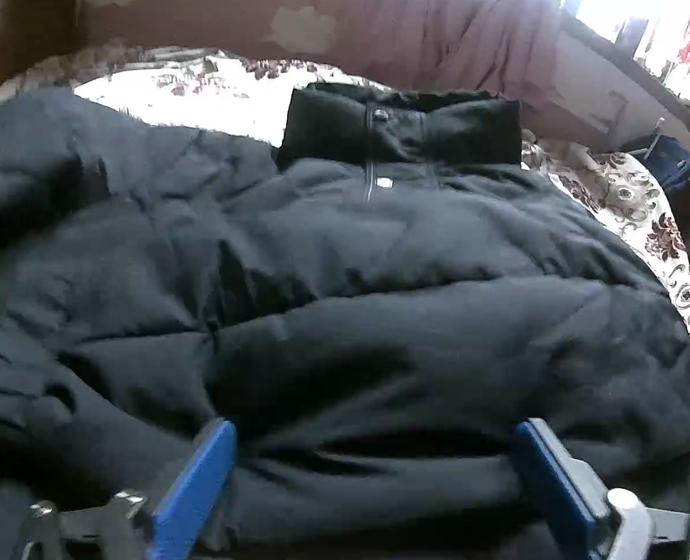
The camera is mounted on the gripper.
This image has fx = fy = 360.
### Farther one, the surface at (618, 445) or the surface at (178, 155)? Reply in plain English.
I think the surface at (178, 155).

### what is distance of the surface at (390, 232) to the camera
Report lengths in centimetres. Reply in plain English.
Maybe 17.3 centimeters.

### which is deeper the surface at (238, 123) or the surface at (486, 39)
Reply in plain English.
The surface at (486, 39) is farther.

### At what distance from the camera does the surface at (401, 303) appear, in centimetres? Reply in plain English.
Somewhere near 13.0 centimeters.

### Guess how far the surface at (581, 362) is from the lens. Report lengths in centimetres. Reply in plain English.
The depth is 12.0 centimeters.

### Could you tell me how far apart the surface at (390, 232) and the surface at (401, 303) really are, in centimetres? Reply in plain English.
Straight line: 5.3 centimeters.

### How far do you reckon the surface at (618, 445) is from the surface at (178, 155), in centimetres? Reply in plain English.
roughly 36.1 centimeters

